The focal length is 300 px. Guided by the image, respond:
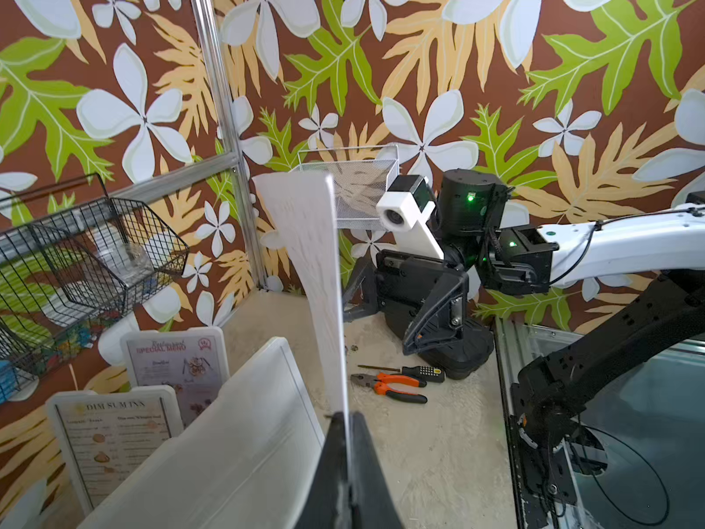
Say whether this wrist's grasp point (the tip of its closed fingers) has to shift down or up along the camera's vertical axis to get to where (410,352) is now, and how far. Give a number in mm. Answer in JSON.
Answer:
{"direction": "down", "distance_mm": 22}

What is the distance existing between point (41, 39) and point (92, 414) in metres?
0.50

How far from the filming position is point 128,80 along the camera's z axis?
21.06 inches

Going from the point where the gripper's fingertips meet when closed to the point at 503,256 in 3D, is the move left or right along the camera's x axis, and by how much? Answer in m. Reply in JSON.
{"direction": "right", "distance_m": 0.174}

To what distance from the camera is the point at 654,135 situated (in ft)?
1.74

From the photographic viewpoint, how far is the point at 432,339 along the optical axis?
272mm

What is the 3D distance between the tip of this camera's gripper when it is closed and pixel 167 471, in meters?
0.25

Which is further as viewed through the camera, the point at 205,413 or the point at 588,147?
the point at 588,147

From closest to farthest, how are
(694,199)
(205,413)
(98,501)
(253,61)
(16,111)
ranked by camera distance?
(205,413) < (694,199) < (16,111) < (98,501) < (253,61)

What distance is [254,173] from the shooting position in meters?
0.84

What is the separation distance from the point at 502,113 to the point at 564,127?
0.11 meters

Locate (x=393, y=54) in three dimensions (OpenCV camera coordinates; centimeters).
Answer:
(8.2, -39.4, 59.0)

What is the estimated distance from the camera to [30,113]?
413 mm

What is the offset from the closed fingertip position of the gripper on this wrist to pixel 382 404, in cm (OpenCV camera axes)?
(6.3, 22.1, 51.9)

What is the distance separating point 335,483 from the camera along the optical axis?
6.7 centimetres

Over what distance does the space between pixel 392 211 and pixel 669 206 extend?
64.3 cm

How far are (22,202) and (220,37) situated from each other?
524mm

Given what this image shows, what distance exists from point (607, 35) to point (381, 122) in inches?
15.70

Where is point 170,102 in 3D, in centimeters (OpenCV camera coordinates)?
(-38.8, -32.4, 62.4)

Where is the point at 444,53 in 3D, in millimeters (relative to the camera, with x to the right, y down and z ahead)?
(175, -377, 564)

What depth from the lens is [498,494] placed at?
0.48 metres

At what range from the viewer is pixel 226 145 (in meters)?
0.79

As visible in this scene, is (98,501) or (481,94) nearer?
(98,501)

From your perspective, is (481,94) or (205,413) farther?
(481,94)

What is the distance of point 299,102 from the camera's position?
2.291ft

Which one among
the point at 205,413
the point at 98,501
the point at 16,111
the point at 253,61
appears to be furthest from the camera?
the point at 253,61

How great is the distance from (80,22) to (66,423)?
0.56 metres
